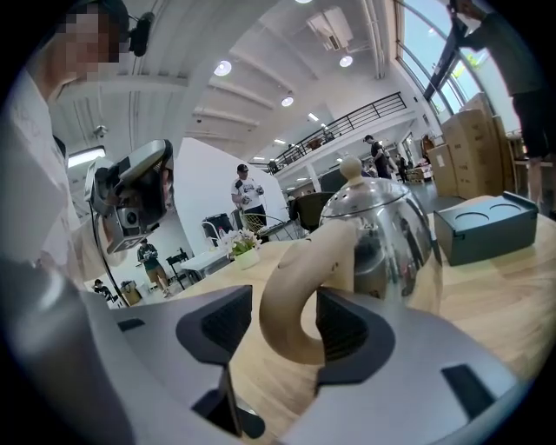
The spot at pixel (332, 119) is at a depth of 4.92 meters.
The spot at pixel (195, 176) appears at a camera distance of 2.64 meters.
From the viewpoint of this photo, the spot at pixel (197, 112) is 3.64 meters away.
Along the camera's viewing axis, the spot at pixel (287, 183) is 7.26 meters out.
From the look of it, the spot at pixel (323, 133) is 4.96 meters from the camera.
